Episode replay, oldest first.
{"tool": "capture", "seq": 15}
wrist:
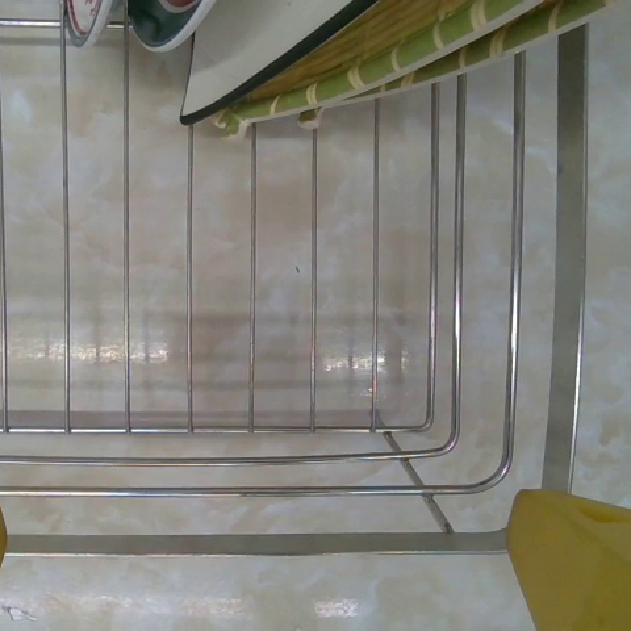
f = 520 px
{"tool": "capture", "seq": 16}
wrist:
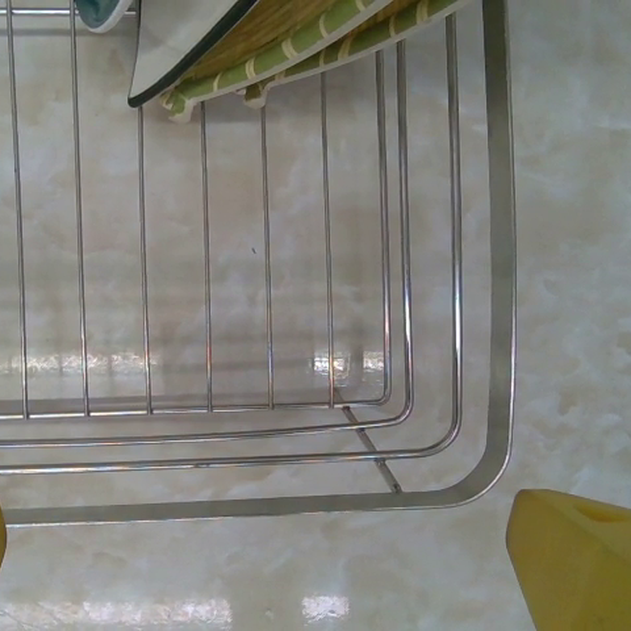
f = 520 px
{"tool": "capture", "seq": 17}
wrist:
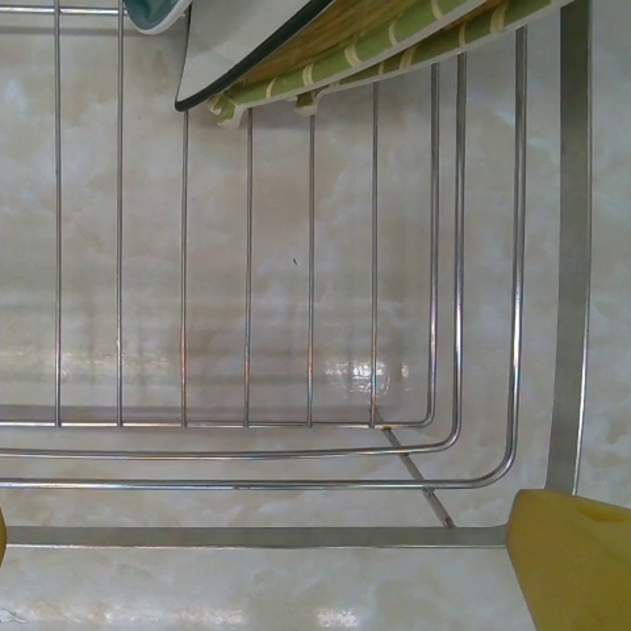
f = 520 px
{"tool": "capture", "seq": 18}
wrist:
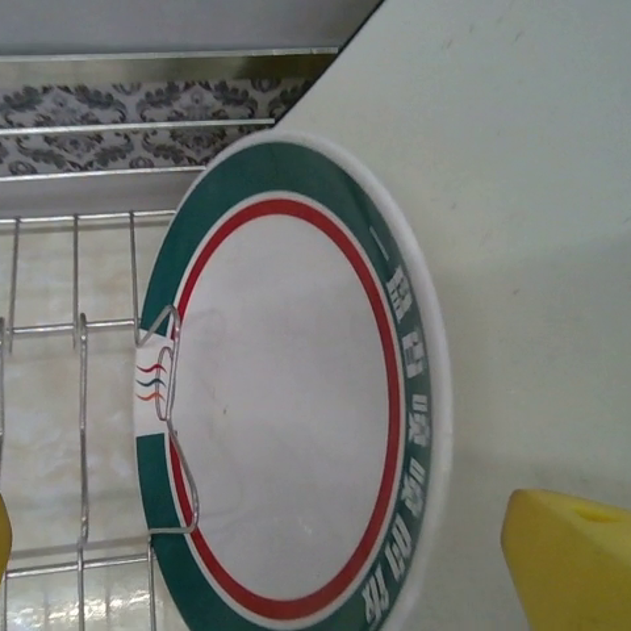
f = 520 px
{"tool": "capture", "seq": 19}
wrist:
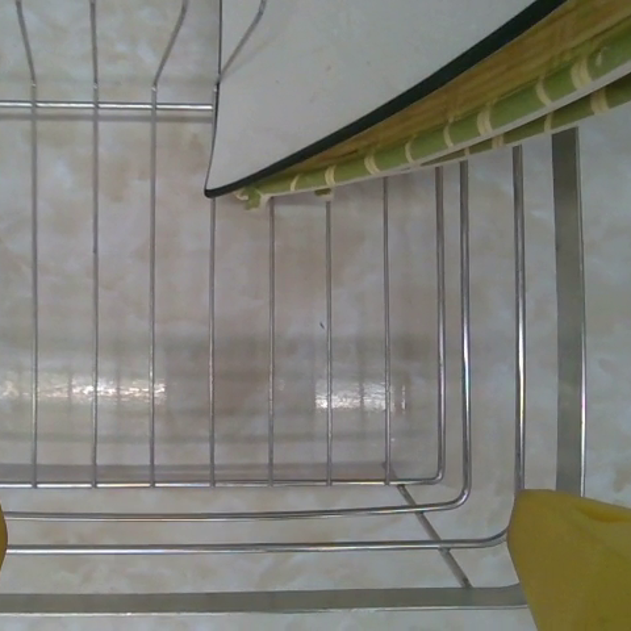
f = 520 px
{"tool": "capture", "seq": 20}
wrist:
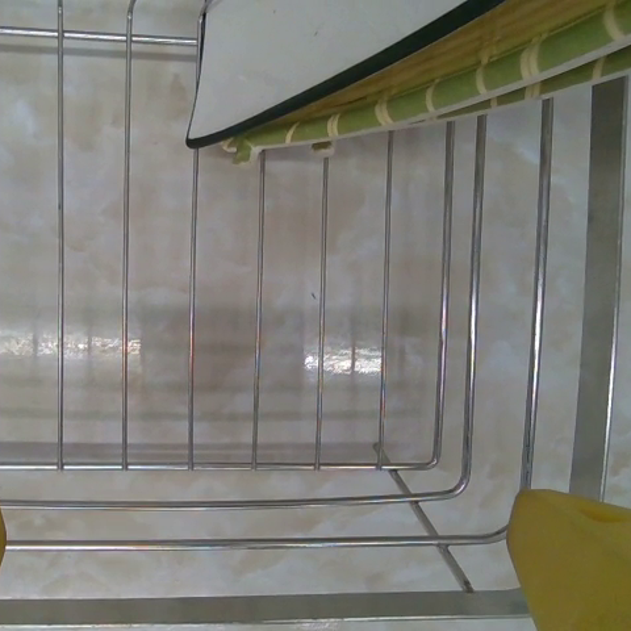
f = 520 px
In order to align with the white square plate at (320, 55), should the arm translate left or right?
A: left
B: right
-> B
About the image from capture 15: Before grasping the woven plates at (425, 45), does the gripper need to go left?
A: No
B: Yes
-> A
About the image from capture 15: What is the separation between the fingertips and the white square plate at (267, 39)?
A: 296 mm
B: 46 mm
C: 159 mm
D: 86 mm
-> C
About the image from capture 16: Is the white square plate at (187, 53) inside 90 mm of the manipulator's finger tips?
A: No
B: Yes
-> A
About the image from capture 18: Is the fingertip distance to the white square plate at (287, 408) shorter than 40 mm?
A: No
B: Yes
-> A
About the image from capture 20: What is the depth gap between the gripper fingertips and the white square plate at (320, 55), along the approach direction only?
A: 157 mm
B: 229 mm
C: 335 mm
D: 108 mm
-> D
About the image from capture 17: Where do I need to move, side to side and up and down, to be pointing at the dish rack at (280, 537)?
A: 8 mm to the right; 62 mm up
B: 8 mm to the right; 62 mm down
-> B
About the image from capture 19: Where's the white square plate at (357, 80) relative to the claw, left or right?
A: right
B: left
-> A
